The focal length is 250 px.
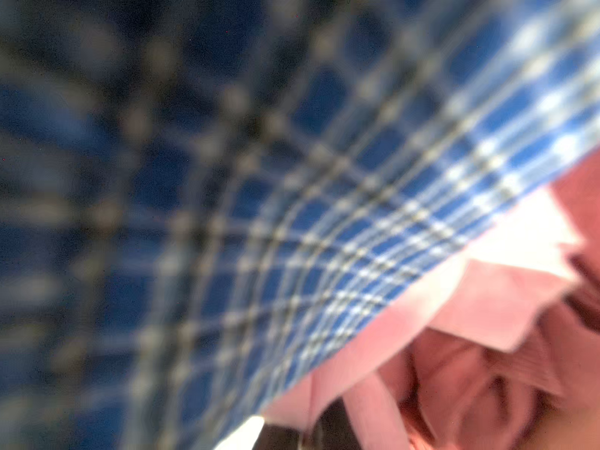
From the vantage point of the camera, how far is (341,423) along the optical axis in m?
0.06

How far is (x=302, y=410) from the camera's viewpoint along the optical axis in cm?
6.6

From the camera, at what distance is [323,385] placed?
0.07 m

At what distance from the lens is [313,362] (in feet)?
0.25
